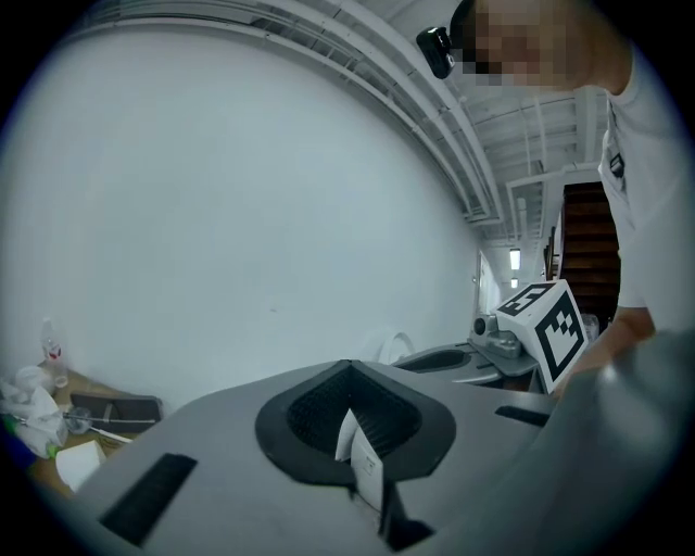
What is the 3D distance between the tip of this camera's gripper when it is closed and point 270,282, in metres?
0.527

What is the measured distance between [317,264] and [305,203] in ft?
0.850

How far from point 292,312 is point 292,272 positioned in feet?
0.501

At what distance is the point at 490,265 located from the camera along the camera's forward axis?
3.194 meters

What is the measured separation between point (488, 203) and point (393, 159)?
5.520ft

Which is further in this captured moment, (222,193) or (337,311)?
(337,311)

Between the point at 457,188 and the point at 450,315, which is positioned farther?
the point at 457,188

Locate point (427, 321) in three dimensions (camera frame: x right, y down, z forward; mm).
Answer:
(620, 354, 1215)

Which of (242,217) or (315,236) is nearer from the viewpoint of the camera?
(242,217)

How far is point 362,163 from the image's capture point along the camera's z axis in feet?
2.730

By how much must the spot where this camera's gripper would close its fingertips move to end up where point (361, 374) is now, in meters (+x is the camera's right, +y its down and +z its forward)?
(-0.001, 0.005, -0.019)

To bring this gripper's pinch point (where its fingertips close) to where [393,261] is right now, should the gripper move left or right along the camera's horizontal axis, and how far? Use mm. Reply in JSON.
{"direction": "right", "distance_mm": 255}

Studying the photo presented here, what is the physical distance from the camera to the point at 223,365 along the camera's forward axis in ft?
1.430

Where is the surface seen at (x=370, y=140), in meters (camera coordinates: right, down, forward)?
(0.139, -0.900, 0.887)

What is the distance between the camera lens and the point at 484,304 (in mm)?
2740

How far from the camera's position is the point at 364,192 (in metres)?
0.832

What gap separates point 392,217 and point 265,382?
1040 millimetres

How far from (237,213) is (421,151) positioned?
175.0cm

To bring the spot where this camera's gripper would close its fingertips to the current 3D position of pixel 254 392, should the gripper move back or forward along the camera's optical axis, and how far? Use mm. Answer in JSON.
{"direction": "back", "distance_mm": 47}

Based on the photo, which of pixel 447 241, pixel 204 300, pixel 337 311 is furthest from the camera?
pixel 447 241

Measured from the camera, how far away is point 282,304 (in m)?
0.574

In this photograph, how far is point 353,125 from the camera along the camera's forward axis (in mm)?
805

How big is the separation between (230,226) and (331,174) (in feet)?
1.678

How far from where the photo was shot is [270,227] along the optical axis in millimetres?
550

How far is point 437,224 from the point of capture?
4.537ft

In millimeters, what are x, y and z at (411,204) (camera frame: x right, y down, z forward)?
(453, -540, 1112)

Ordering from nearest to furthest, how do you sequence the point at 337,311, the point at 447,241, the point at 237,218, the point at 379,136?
1. the point at 237,218
2. the point at 337,311
3. the point at 379,136
4. the point at 447,241
